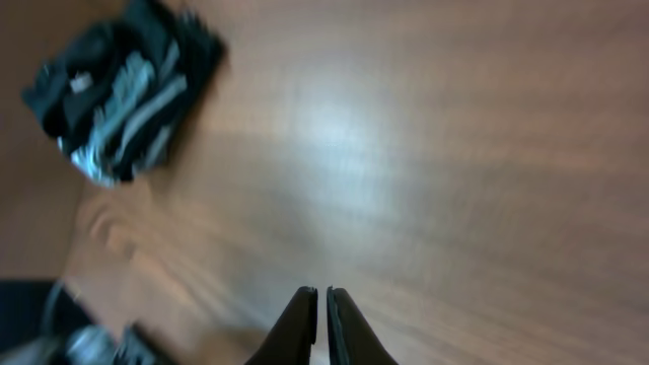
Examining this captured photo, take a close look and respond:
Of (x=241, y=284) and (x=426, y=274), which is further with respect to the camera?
(x=241, y=284)

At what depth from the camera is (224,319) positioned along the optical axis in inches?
17.12

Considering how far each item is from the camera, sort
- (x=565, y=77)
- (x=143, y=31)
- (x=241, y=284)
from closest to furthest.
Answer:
1. (x=565, y=77)
2. (x=241, y=284)
3. (x=143, y=31)

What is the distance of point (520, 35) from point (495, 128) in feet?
0.27

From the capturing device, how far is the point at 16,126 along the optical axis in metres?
0.70

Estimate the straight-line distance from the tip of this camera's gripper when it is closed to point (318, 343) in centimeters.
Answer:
28.3

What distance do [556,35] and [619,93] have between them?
2.57 inches

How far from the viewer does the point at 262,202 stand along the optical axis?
0.43 metres

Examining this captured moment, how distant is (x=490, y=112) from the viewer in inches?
11.03

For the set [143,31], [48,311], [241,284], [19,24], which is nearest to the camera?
[241,284]

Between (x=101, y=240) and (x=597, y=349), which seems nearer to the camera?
(x=597, y=349)

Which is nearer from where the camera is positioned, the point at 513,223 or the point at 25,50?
the point at 513,223

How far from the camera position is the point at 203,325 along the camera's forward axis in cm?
45.8

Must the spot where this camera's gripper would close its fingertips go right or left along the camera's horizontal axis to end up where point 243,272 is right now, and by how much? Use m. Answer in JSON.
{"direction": "left", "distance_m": 0.100}

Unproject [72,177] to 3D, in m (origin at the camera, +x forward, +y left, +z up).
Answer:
(0.794, 0.607, 0.008)

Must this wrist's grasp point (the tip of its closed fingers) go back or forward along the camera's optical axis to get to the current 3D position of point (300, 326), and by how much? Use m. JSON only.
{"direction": "back", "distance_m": 0.027}

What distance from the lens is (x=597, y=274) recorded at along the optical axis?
0.22 m

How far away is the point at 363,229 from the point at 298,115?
0.17m

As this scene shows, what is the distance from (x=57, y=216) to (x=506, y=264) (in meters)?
0.94

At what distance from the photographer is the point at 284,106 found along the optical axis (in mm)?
430

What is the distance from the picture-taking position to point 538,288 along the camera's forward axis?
242 mm

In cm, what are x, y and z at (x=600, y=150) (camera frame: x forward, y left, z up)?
(23.3, -20.0, 2.2)

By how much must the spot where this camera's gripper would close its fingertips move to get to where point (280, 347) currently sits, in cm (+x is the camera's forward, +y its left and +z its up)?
(-3.5, 0.7, 0.5)

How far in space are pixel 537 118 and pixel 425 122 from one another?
0.09m

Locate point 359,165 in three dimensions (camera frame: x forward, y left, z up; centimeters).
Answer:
(34.9, -4.0, 1.6)

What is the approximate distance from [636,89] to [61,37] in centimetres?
99.5

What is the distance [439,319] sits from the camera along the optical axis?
0.28 metres
